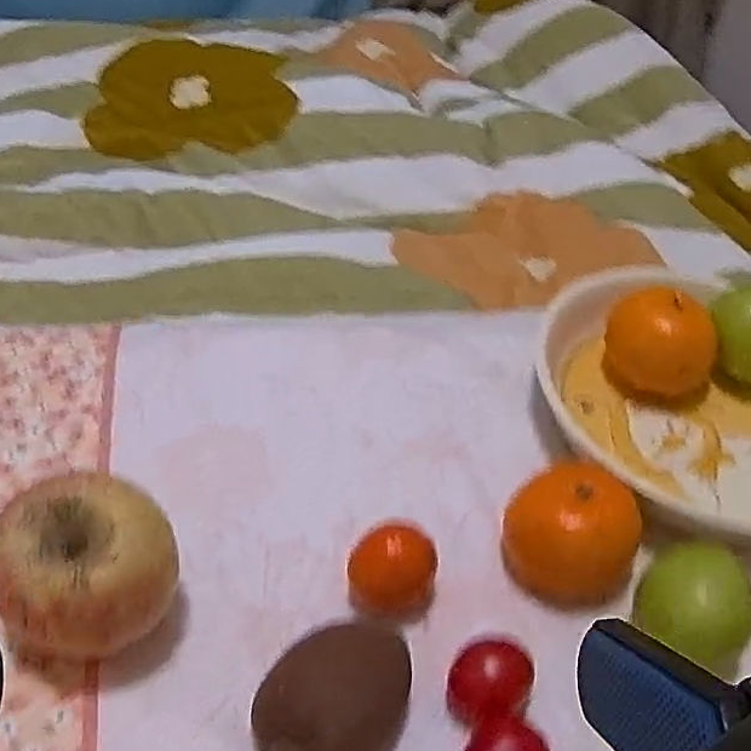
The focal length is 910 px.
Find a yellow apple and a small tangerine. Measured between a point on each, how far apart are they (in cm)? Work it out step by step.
Yellow apple: at (80, 580), depth ≈ 30.8 cm
Small tangerine: at (393, 565), depth ≈ 34.7 cm
Difference in the image plane ≈ 11.3 cm
Depth difference = 34.7 - 30.8 = 3.9 cm
Total distance = √(difference in the image plane² + depth difference²) = √(11.3² + 3.9²) = 12.0 cm
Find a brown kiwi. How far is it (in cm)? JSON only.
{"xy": [332, 701], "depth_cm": 29.7}
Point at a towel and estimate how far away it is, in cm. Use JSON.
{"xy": [308, 435], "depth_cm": 43.8}
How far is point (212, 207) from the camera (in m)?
0.91
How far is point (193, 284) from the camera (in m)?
0.83
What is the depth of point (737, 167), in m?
1.00
